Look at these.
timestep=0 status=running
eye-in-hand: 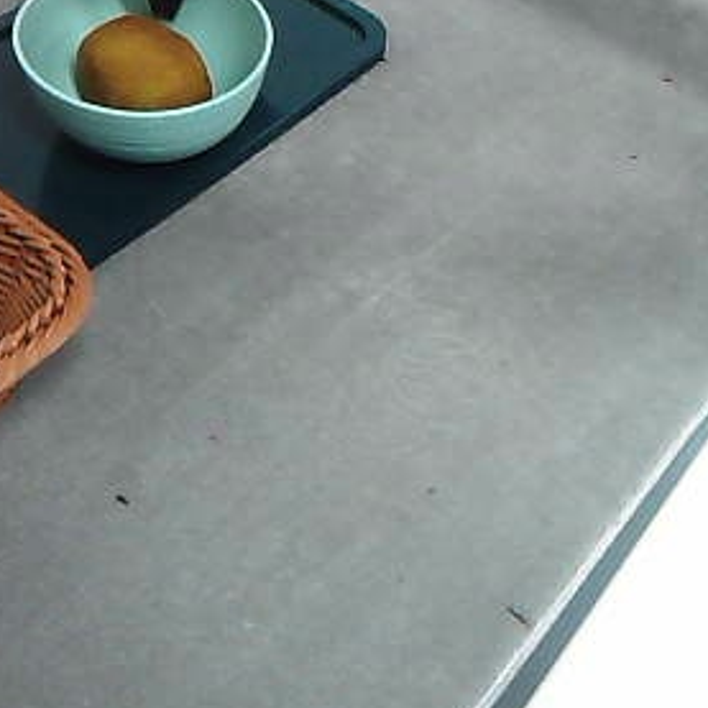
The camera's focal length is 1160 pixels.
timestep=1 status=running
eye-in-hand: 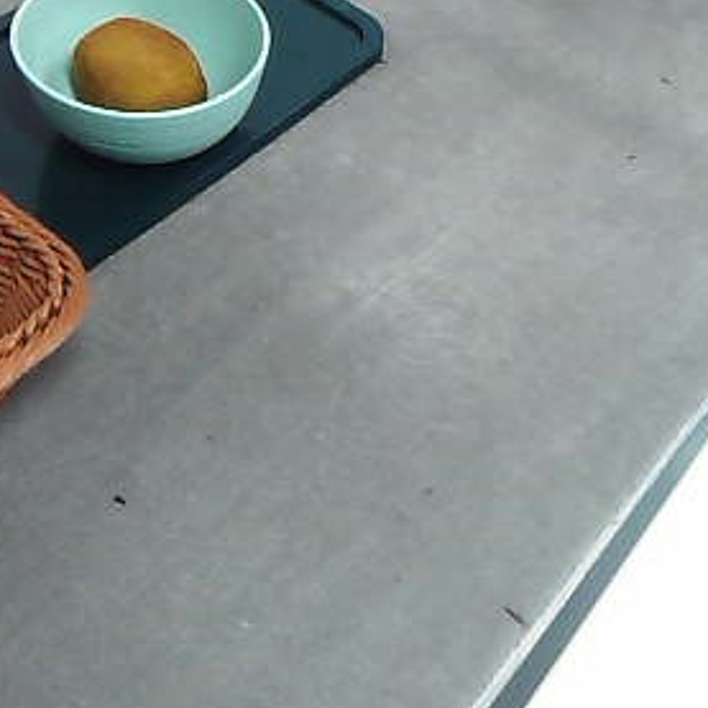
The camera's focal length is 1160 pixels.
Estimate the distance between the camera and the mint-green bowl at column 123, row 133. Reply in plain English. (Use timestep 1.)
Seen from the camera, the mint-green bowl at column 123, row 133 lies at a depth of 53.7 cm.
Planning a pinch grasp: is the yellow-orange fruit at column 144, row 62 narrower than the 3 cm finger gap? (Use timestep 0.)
no
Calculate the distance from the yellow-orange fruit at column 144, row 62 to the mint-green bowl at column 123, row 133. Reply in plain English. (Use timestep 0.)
The real-world distance between the yellow-orange fruit at column 144, row 62 and the mint-green bowl at column 123, row 133 is approximately 4.0 cm.
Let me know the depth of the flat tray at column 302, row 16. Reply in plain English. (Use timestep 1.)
The flat tray at column 302, row 16 lies at roughly 66.8 cm from the camera.
